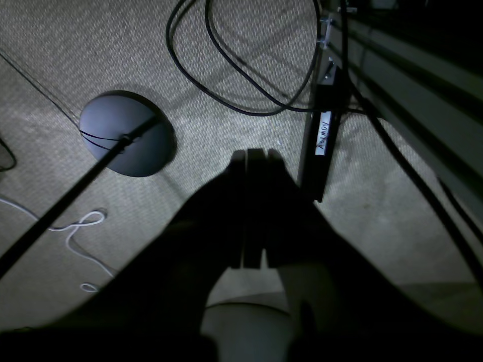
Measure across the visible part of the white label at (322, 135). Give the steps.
Physical span ≈ 11.3 cm
Edges: (319, 155), (326, 111)
Apparent span = √((326 - 319)² + (155 - 111)²) = 45 px
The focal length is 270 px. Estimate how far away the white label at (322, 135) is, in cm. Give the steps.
Depth = focal length · physical span / apparent span = 270 · 11.3 / 45 = 67.8 cm
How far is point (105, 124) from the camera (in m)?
0.717
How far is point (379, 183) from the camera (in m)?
0.753
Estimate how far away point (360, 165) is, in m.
0.726
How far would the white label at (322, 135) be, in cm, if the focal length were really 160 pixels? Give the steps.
Depth = focal length · physical span / apparent span = 160 · 11.3 / 45 = 40.2 cm
